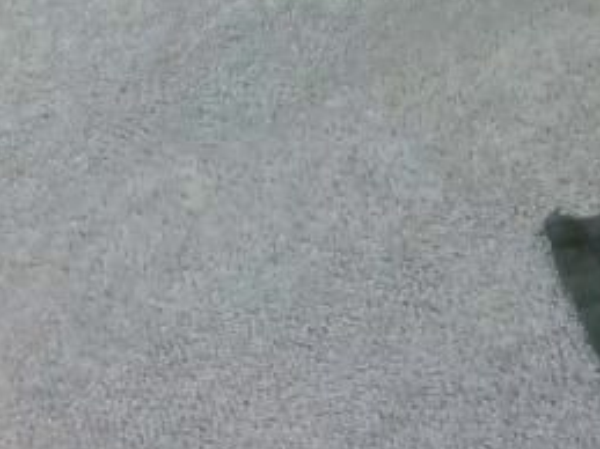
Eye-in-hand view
Which has the lower depth value, the spot at pixel 297,315 or the spot at pixel 38,65? Return JSON.
Answer:
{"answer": "spot at pixel 297,315"}
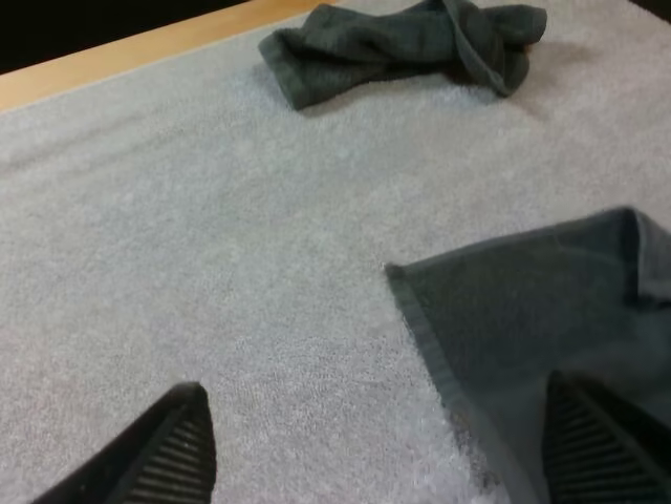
Which has the lower depth value, the crumpled towel at 404,47 or the spot at pixel 236,356? Return JSON.
Answer:
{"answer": "spot at pixel 236,356"}
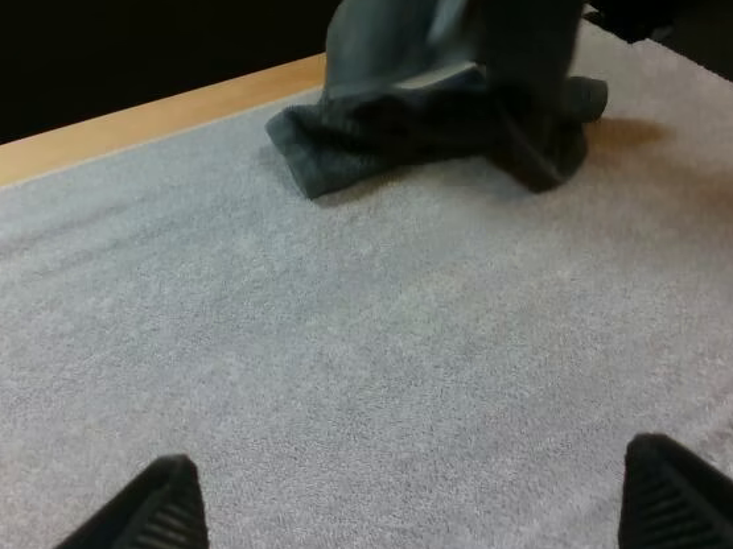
Which has the lower depth value, the spot at pixel 462,326 or the towel at 439,120? Return JSON.
Answer:
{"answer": "spot at pixel 462,326"}
